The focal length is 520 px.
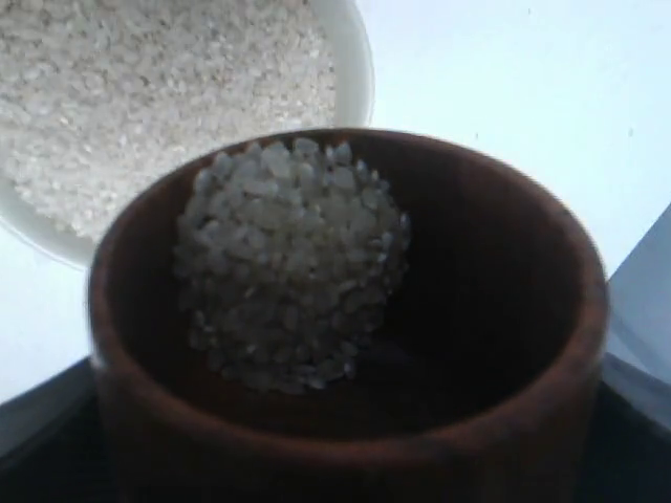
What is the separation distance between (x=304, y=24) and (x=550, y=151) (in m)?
0.202

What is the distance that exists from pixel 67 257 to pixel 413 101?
16.6 centimetres

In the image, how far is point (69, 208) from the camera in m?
0.169

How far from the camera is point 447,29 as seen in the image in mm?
238

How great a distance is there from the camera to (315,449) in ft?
0.198

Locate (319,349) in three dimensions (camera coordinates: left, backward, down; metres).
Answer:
(0.003, -0.094, 0.022)

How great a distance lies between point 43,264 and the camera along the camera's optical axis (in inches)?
8.93

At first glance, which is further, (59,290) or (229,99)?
(59,290)

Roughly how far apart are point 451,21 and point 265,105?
116mm

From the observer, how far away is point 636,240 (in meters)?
0.394

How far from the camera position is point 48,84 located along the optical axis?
0.493 feet

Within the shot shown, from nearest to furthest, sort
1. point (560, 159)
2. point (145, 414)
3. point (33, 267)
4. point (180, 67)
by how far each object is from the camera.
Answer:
point (145, 414) < point (180, 67) < point (33, 267) < point (560, 159)

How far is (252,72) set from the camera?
16.0 centimetres

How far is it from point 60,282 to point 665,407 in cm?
23.4

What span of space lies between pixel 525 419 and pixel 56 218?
158mm

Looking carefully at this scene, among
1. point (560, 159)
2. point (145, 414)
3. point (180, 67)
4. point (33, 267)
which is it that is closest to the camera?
point (145, 414)

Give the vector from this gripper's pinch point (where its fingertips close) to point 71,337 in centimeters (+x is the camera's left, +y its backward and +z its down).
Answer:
(12.9, -13.3, 1.8)

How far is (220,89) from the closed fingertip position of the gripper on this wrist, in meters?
0.094

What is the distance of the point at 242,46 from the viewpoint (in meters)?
0.155

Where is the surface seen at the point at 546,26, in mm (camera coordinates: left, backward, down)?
(-104, -257, -101)

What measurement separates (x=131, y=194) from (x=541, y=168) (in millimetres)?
238

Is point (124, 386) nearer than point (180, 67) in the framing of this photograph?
Yes

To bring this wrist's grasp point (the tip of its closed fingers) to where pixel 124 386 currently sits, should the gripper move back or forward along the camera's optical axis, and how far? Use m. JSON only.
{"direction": "back", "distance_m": 0.057}

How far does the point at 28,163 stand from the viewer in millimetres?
158

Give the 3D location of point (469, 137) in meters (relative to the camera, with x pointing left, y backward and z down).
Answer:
(-0.072, -0.277, -0.050)

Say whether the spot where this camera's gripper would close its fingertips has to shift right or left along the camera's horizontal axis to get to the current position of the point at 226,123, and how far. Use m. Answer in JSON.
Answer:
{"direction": "left", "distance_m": 0.036}

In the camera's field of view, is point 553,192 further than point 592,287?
Yes
